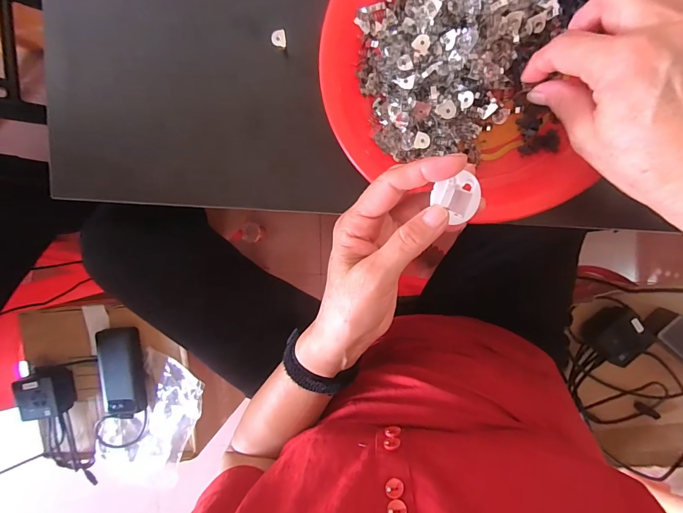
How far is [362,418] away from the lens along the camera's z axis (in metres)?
0.30

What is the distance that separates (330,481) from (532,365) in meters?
0.26

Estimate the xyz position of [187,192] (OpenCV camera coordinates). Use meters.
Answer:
(-0.138, -0.057, 0.315)

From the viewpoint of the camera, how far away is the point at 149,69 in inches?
11.95

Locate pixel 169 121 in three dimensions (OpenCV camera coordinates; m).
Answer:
(-0.152, -0.119, 0.310)

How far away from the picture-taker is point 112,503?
1.41m

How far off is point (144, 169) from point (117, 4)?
136 mm

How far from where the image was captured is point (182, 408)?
630 mm

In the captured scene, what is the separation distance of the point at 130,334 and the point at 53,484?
3.960 ft

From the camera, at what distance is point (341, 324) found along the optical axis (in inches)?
9.09

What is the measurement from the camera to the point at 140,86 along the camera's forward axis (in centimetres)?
30.8

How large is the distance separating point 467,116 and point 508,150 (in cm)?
4.4

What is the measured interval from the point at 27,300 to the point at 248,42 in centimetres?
73.1

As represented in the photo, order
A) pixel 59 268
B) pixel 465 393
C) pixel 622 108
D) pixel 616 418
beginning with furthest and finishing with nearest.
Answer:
pixel 59 268
pixel 616 418
pixel 465 393
pixel 622 108

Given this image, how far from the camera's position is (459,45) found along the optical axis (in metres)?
0.25

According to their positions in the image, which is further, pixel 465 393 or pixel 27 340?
pixel 27 340

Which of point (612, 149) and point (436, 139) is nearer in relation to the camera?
point (612, 149)

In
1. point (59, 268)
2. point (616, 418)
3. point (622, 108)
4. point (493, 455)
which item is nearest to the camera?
point (622, 108)

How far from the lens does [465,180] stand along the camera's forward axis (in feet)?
0.71

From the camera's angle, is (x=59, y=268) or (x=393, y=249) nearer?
(x=393, y=249)

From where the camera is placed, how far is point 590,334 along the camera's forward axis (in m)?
0.62

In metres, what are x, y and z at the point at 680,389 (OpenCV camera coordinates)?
(0.603, 0.237, 0.625)

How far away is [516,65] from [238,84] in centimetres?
22.3
